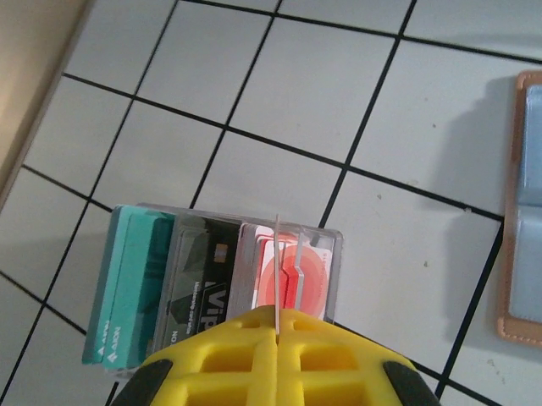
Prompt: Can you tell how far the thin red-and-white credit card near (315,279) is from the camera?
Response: 20.1 cm

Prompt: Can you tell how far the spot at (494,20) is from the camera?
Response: 21.5 cm

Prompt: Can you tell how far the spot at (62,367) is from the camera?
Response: 27.6 cm

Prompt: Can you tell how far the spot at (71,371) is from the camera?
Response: 27.2 cm

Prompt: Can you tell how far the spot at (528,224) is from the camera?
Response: 18.5 cm

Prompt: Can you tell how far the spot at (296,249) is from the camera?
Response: 18.9 cm

